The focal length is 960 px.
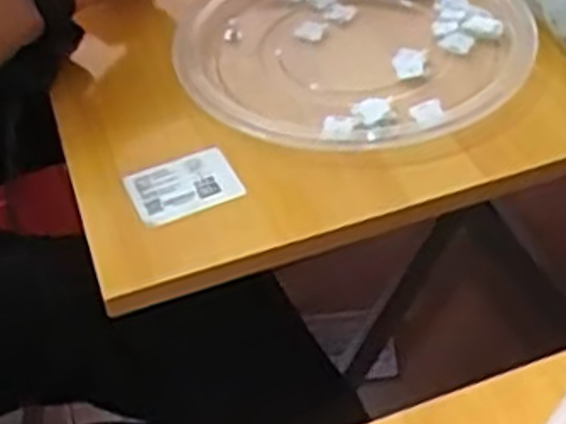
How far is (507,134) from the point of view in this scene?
22.27 inches

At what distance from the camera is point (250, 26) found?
2.223 feet

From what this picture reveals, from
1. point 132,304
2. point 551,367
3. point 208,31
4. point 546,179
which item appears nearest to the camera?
point 551,367

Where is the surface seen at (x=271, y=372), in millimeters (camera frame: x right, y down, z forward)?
(-7, 111, 675)

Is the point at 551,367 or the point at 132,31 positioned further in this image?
the point at 132,31

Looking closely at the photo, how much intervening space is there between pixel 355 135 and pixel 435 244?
324 millimetres

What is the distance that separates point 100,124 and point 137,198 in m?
0.124

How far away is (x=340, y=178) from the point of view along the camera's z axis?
1.832ft

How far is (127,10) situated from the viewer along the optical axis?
689mm

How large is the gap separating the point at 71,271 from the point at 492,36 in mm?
319

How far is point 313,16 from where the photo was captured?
0.676m

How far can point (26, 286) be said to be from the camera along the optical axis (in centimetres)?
63.0

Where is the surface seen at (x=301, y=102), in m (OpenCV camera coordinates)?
(0.012, -0.070, 0.605)

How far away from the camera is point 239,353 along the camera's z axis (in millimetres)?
651

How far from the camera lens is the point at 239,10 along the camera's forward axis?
69.4 cm

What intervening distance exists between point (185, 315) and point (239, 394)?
9.9 centimetres

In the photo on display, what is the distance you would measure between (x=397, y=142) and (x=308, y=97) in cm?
8.0

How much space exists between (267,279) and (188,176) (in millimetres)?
86

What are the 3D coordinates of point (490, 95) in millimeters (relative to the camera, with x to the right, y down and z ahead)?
(127, -71, 575)

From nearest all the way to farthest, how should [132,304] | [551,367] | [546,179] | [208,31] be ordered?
[551,367], [132,304], [546,179], [208,31]

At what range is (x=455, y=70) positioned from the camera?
613 mm

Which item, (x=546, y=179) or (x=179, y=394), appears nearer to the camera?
(x=546, y=179)

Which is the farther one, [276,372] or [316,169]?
[276,372]
